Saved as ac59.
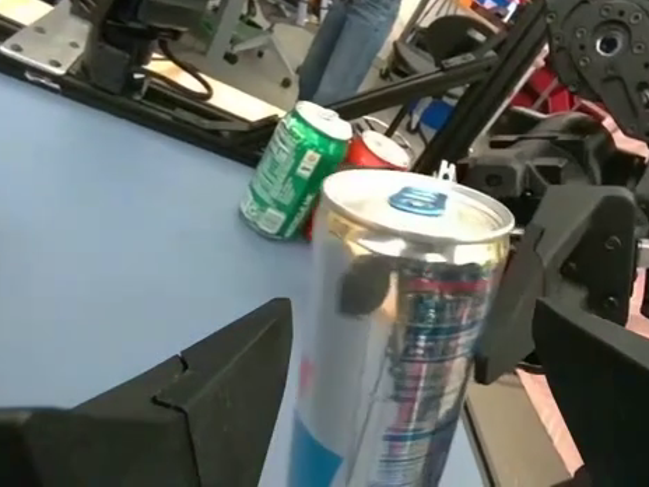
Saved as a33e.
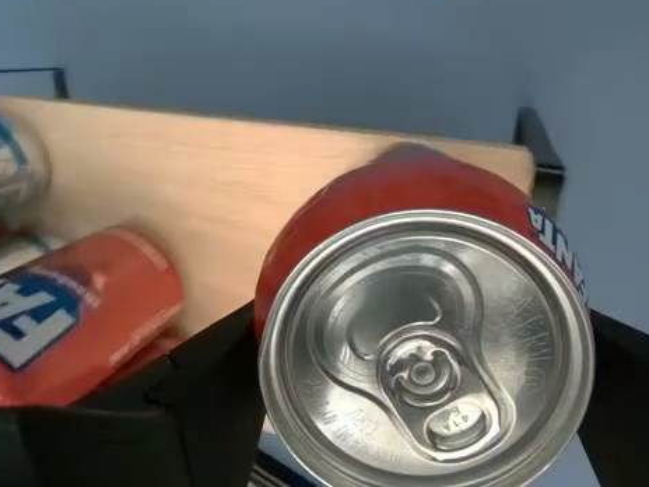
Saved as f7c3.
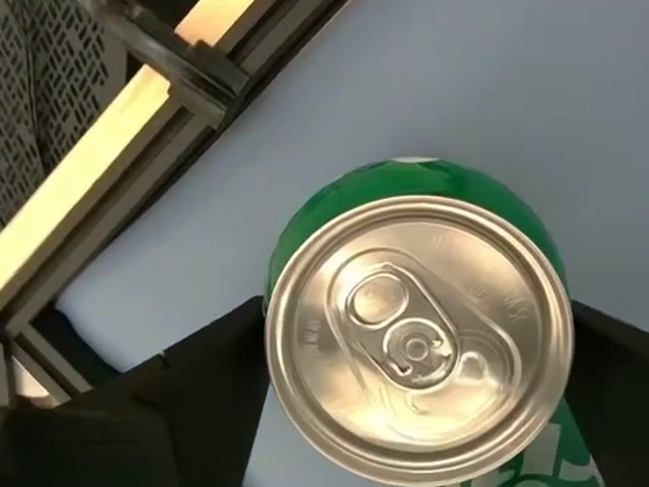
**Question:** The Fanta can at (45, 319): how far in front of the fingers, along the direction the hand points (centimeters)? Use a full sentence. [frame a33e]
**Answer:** Along the tool axis, the Fanta can at (45, 319) sits beyond the tool tip by 6.9 centimeters.

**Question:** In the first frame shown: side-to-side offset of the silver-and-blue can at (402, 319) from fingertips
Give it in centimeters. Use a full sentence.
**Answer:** The left/right gap between the gripper fingers and the silver-and-blue can at (402, 319) measures 0.3 centimeters to the left.

